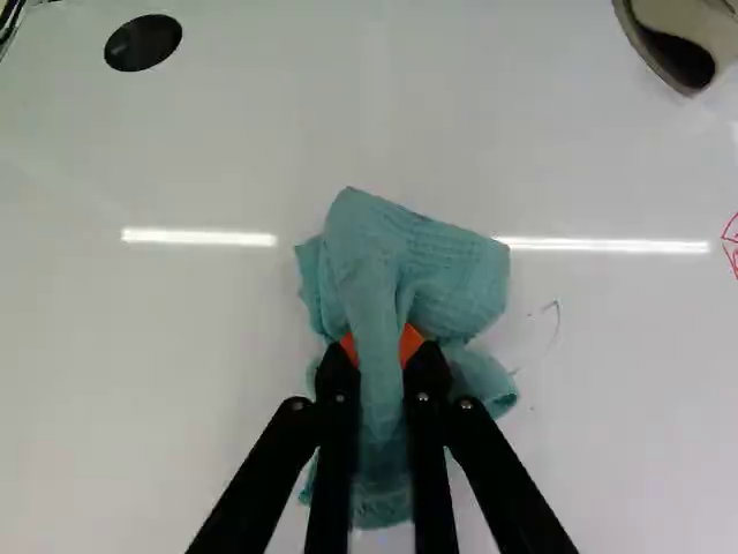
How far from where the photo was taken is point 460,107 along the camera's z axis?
10.68 inches

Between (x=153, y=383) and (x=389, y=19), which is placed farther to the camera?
(x=389, y=19)

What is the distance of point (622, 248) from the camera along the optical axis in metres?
0.23

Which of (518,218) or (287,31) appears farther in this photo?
(287,31)

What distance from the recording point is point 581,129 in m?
0.27

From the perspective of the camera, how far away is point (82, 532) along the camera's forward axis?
17.8cm

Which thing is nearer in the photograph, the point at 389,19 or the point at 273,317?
the point at 273,317

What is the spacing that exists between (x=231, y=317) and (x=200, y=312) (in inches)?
1.03

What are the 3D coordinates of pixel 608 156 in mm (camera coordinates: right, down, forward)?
(218, -125, 258)

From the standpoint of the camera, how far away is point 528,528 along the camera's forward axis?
0.08 m

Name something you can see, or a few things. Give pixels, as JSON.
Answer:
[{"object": "crumpled blue-green cloth towel", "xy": [405, 253]}]

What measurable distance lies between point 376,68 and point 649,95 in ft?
0.94

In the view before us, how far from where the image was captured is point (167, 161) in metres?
0.26

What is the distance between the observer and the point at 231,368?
0.682 ft

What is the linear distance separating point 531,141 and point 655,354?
0.697 ft

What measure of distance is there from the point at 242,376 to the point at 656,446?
1.024ft

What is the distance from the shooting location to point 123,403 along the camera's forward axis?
200mm

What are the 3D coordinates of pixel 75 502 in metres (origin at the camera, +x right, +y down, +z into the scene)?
(-0.217, 0.154, 0.183)
